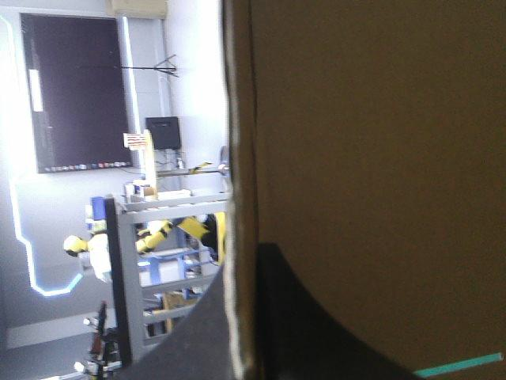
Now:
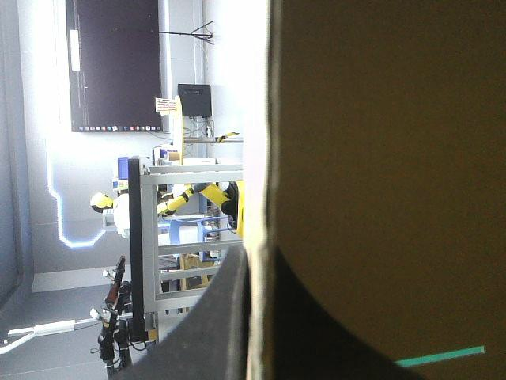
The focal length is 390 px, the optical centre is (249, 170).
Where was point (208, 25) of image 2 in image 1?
[171, 59]
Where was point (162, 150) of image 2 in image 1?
[136, 186]
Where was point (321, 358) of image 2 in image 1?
on the gripper
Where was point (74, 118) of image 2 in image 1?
[39, 159]
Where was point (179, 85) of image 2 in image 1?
[147, 119]
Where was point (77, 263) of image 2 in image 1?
[53, 312]
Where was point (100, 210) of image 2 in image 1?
[75, 253]
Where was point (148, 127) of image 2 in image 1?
[117, 163]
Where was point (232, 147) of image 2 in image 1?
[206, 178]
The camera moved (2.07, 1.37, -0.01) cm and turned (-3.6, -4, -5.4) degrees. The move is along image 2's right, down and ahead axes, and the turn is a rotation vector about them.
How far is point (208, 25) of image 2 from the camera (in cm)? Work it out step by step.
Same point in image 1: (171, 59)
Lens distortion: small
Corrected for the turn = (171, 59) rotated by (3.6, 4, 5.4) degrees = (210, 28)
Shift in y = 28 - 25 = 3 px, too small to triangulate
Estimated depth ≈ 485.4 cm
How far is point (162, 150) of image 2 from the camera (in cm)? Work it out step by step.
Same point in image 1: (136, 186)
Lens distortion: small
Corrected for the turn = (136, 186) rotated by (3.6, 4, 5.4) degrees = (165, 152)
Shift in x = 165 - 162 = 3 px, too small to triangulate
Estimated depth ≈ 319.9 cm
